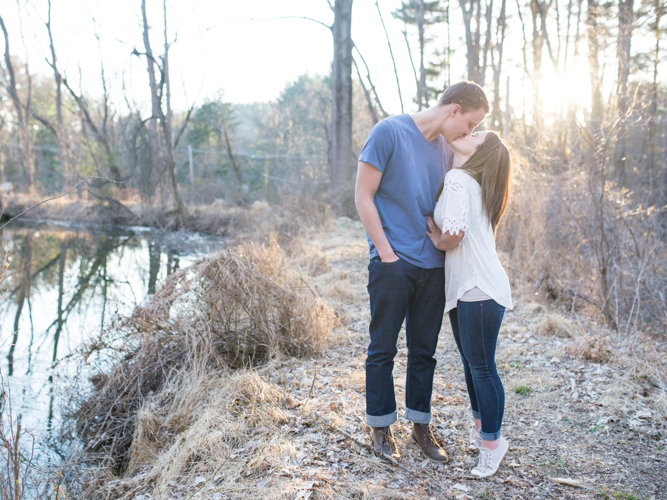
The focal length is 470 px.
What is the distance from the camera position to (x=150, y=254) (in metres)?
11.6

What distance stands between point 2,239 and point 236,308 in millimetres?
12836

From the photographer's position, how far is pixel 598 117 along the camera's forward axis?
27.5 feet

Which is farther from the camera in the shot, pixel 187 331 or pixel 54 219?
pixel 54 219

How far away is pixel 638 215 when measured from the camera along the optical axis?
6325 mm

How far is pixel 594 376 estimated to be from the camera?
3672mm

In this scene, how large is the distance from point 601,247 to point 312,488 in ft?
12.8

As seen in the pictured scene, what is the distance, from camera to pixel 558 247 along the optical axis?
21.1 feet

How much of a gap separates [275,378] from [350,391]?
0.63m

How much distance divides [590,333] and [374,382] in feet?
9.91

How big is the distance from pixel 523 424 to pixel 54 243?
13.4 m

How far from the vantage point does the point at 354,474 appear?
233 centimetres

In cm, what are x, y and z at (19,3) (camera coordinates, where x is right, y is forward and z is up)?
(-1189, 1784, 933)

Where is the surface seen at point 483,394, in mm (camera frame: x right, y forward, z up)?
(691, 2196, -665)

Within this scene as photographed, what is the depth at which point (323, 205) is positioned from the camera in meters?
12.9

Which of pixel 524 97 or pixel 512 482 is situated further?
pixel 524 97

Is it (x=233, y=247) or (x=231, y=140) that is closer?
(x=233, y=247)

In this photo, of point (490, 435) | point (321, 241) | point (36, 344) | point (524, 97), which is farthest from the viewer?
point (524, 97)

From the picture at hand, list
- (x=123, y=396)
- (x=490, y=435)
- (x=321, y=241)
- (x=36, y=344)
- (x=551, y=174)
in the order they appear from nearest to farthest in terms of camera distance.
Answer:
1. (x=490, y=435)
2. (x=123, y=396)
3. (x=36, y=344)
4. (x=551, y=174)
5. (x=321, y=241)

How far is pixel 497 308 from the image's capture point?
2099 mm

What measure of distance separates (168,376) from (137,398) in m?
0.29

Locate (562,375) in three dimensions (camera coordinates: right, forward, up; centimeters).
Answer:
(180, 376, -99)

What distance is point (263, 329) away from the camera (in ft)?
13.0
